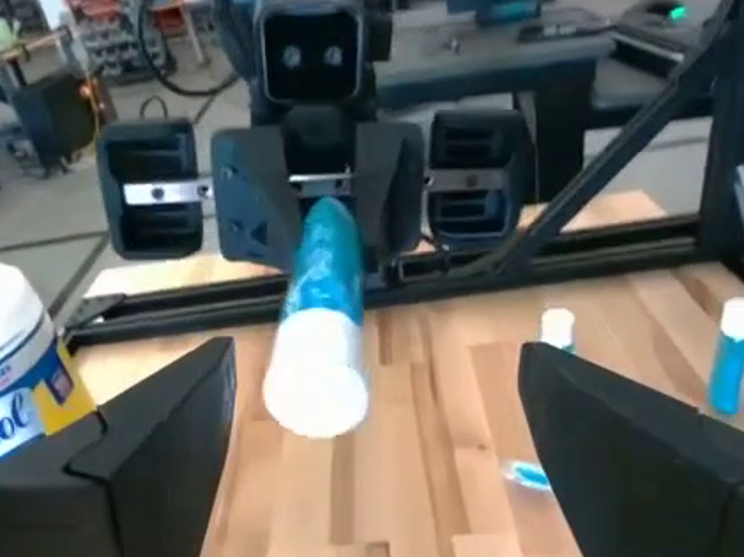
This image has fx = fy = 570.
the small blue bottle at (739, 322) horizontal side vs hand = Right
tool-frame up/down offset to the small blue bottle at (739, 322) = Down: 121 mm
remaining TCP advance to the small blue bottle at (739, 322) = 268 mm
